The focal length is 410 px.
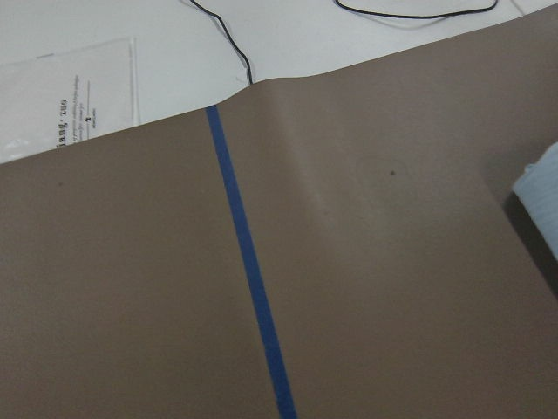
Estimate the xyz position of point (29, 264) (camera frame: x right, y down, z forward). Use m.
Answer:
(-0.186, 0.039, 0.301)

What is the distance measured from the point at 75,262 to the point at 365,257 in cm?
21.1

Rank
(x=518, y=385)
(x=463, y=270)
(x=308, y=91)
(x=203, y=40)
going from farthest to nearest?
(x=203, y=40)
(x=308, y=91)
(x=463, y=270)
(x=518, y=385)

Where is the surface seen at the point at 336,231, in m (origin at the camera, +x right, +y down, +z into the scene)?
(0.041, 0.014, 0.292)

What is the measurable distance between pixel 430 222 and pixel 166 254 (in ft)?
0.63

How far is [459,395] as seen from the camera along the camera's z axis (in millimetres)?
239

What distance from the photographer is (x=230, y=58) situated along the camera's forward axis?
0.53m

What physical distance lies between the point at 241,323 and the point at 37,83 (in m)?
0.46

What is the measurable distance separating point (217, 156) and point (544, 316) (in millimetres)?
255

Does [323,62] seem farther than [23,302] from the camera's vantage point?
Yes

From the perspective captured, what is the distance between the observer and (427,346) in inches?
9.95

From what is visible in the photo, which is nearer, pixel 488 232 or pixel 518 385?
pixel 518 385

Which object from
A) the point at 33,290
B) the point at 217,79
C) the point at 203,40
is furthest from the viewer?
the point at 203,40

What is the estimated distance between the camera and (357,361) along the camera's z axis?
25.2 cm

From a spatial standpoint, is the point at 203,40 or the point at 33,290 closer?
the point at 33,290

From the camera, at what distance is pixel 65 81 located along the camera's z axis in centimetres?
52.8

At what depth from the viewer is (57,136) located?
48.6cm

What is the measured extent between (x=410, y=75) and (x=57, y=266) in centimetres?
32.3

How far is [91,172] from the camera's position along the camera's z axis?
1.097 ft

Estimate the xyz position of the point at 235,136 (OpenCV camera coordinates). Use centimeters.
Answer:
(-3.6, -6.2, 33.7)

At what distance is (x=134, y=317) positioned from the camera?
277mm

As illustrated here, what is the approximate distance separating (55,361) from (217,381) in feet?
0.36

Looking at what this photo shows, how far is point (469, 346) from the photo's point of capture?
25.1cm
